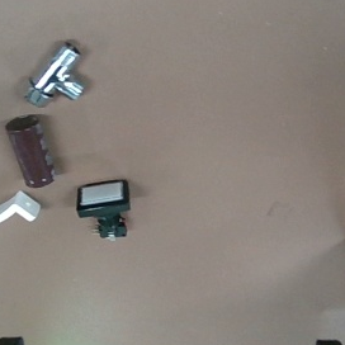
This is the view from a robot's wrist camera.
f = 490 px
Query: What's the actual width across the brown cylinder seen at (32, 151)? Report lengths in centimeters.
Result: 2.9
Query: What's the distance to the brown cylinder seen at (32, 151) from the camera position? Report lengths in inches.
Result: 17.1
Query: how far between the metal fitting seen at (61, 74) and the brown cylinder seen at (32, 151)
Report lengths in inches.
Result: 3.0
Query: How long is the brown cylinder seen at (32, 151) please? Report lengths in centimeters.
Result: 6.6
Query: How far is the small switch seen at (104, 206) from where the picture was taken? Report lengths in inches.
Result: 18.4
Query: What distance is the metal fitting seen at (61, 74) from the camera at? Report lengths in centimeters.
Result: 40.7
